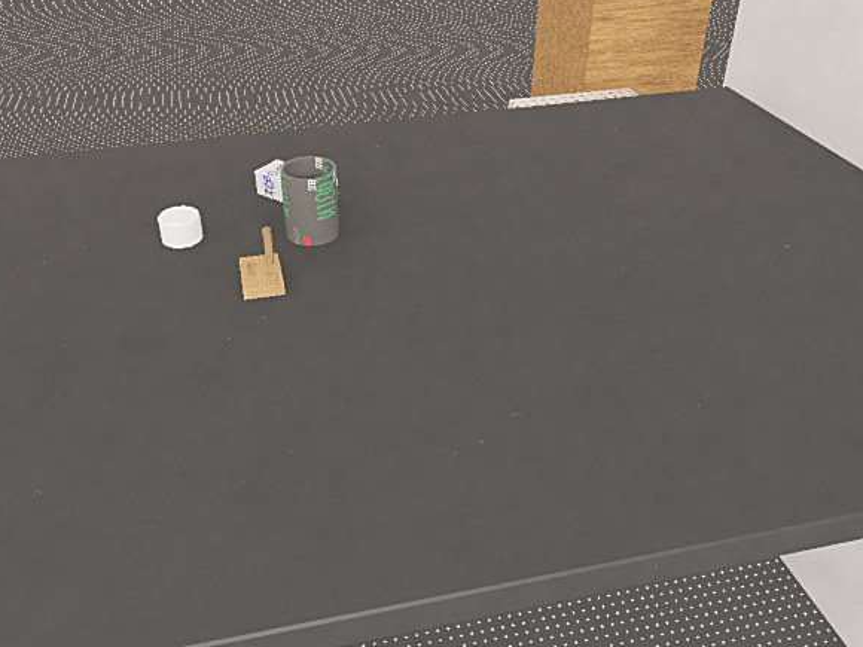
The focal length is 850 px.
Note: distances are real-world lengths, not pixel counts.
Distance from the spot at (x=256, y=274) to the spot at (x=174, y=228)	11.6 cm
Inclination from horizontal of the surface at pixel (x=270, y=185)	89 degrees
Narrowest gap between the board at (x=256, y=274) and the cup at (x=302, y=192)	4.0 cm
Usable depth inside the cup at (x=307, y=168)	7.1 cm
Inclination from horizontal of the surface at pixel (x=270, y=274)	0 degrees
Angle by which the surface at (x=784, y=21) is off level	90 degrees
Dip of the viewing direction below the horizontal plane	35 degrees
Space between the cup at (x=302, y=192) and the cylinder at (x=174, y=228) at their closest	9.2 cm
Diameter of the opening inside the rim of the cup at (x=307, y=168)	5.2 cm
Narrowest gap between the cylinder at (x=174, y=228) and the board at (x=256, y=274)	7.3 cm
